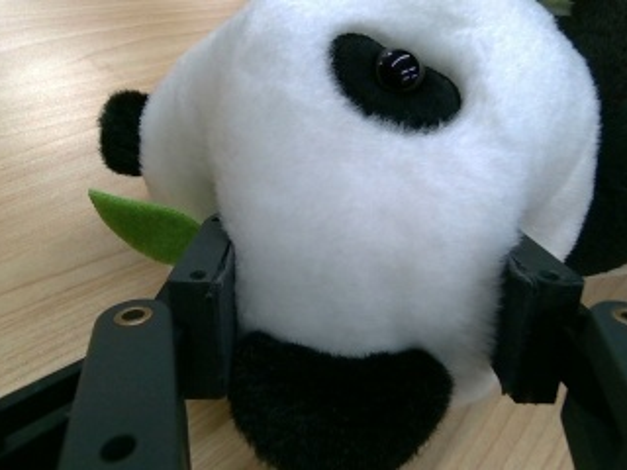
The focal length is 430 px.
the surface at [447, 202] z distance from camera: 3.4 inches
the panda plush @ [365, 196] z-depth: 3.4 inches
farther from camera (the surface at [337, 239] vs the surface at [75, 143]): the surface at [75, 143]
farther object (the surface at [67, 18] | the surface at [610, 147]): the surface at [67, 18]
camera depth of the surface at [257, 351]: 3.3 inches
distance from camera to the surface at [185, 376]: 3.1 inches
